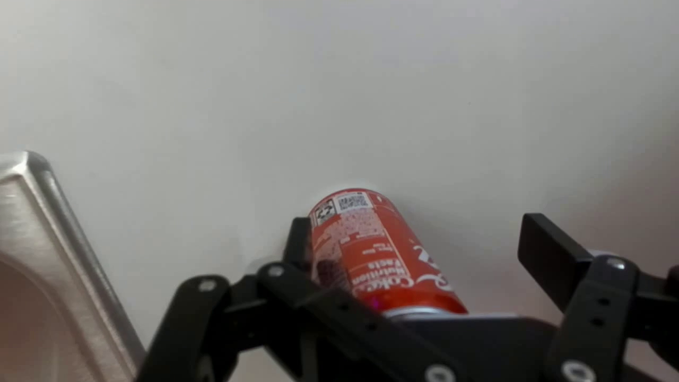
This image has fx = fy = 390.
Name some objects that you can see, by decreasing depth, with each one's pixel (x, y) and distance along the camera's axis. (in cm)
- metal tray: [61, 319], 21.6 cm
- red coke can: [362, 245], 15.0 cm

